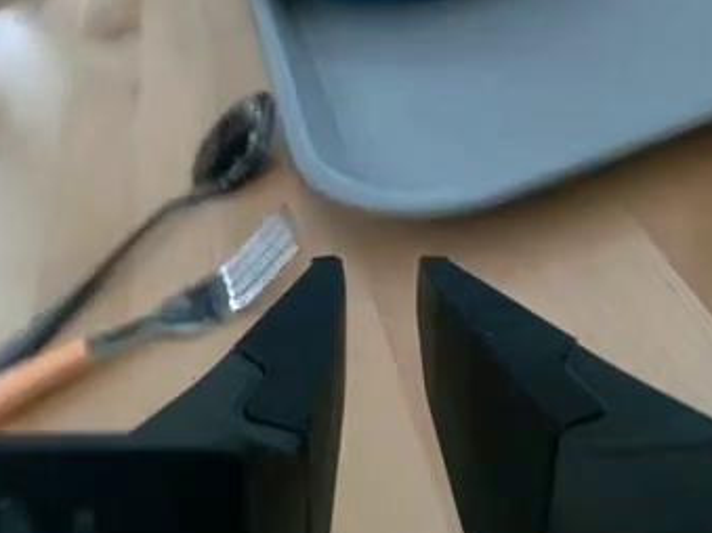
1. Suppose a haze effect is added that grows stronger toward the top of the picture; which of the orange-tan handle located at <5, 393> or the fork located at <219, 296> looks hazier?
The fork
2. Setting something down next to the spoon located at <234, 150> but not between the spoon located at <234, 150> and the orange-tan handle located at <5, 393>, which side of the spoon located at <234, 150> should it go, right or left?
Right
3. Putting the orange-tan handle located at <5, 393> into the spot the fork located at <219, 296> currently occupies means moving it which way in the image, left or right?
Right
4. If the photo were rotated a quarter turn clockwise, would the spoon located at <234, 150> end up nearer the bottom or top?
Top
